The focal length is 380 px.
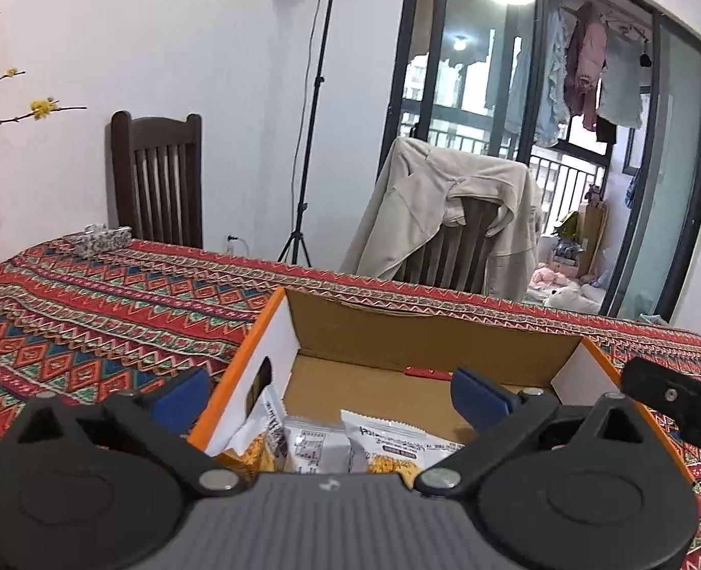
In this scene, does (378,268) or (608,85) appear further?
(608,85)

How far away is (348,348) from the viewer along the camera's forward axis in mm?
374

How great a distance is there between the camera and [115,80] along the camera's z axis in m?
0.59

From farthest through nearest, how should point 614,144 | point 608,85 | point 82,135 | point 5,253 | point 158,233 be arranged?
point 614,144
point 608,85
point 158,233
point 82,135
point 5,253

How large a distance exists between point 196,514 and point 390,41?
1970 mm

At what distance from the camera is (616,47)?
200.0 centimetres

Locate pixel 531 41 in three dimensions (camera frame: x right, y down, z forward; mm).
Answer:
(1021, -1326, 1606)

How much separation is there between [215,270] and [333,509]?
526 millimetres

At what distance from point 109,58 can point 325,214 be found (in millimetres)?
1281

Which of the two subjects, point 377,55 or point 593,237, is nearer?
point 377,55

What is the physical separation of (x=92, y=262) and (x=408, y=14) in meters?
1.85

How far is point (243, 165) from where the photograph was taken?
1.53 m

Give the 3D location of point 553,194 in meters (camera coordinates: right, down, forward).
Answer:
(2.159, -0.944, 3.539)

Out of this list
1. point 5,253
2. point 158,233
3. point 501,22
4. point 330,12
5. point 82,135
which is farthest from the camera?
point 501,22

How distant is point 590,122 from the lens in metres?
2.63

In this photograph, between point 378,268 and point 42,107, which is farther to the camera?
point 378,268

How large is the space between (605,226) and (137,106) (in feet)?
13.18

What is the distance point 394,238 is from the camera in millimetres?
1112

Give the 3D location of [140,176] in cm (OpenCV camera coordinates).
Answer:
(-46.9, -24.3, 73.2)

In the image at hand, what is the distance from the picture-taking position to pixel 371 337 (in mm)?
369

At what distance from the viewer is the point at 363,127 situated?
5.601 feet

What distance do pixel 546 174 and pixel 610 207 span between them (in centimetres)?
77.9

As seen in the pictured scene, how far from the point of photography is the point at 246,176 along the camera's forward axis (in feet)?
5.21
